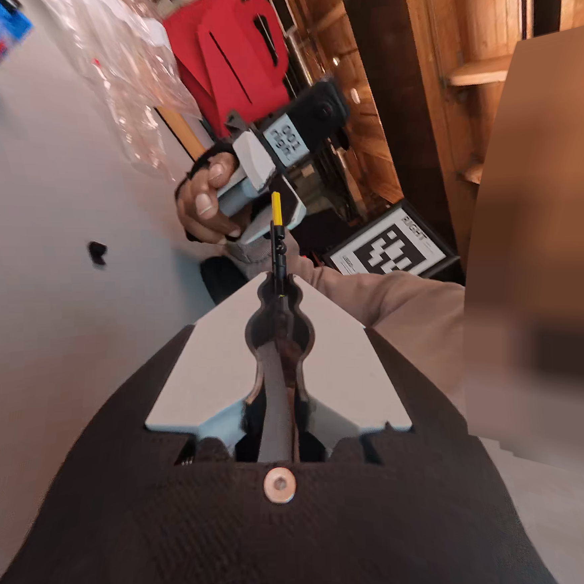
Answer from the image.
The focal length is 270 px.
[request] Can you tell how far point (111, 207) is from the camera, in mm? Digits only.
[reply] 220
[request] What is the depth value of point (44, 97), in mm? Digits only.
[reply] 218
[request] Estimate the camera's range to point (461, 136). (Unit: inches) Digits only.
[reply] 151.5
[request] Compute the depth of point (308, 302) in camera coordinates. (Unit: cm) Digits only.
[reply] 10.9
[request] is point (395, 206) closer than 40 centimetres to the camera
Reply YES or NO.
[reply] NO.
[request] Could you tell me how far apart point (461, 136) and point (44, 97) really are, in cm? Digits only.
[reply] 482.2
